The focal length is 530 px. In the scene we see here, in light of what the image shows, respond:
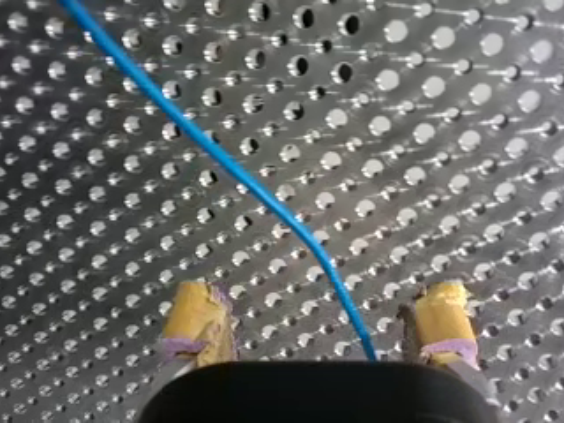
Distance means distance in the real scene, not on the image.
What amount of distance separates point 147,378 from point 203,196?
0.12m

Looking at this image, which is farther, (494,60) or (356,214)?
(356,214)

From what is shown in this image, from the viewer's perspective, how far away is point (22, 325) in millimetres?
329

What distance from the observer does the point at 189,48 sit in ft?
0.82

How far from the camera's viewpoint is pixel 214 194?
0.887ft

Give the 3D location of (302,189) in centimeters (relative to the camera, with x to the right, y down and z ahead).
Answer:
(1.0, -1.1, 25.7)

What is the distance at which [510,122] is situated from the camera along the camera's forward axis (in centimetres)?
22.5

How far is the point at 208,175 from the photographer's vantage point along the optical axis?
268 millimetres

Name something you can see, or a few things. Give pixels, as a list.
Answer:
- blue cable (228, 159)

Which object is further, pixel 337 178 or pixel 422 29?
pixel 337 178

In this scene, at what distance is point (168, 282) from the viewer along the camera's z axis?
29.3cm

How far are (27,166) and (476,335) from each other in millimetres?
250

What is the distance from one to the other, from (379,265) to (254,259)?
65 mm

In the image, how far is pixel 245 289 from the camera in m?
0.28

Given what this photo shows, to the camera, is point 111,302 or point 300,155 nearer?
point 300,155

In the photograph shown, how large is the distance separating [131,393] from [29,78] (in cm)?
18.7

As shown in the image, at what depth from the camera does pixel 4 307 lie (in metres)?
0.33

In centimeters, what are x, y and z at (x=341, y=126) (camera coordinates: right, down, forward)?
(2.7, -3.9, 24.3)
